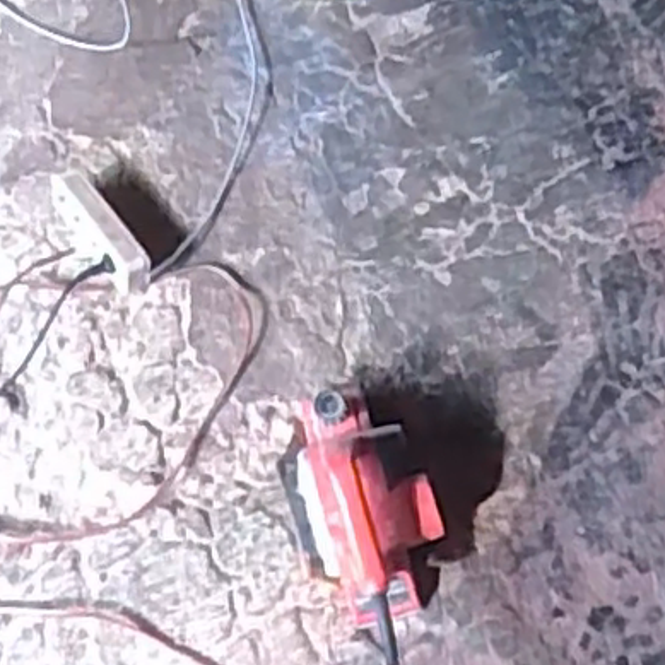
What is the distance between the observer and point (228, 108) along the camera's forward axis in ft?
5.14

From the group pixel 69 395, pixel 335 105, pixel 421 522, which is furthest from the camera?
pixel 335 105

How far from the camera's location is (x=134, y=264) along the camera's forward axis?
1420 mm

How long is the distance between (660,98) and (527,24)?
238mm

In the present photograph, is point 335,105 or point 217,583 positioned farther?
point 335,105

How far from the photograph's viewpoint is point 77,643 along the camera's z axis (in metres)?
1.23

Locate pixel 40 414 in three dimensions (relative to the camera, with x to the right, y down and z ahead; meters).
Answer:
(-0.372, 0.103, 1.367)

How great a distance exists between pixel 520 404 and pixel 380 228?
1.015 feet

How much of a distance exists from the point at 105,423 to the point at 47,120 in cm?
49.9

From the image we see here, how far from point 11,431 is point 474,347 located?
598 mm

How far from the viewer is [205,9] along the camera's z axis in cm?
166.4

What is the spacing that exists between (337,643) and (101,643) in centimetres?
26.3

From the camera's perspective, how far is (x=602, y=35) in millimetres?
1650

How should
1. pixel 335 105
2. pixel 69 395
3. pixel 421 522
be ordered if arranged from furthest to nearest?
pixel 335 105
pixel 69 395
pixel 421 522

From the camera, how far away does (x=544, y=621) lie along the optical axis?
1.23m

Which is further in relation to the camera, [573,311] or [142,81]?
[142,81]

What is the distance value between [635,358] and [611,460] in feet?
0.47

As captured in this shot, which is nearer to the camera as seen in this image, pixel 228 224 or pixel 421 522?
pixel 421 522

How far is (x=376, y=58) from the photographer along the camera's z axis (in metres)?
1.63

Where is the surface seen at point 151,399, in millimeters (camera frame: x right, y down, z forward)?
(-229, 83, 1361)

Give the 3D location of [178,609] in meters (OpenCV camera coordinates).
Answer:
(-0.175, 0.311, 1.251)

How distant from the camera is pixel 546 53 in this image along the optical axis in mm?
1626

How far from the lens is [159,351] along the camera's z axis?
1.39 metres
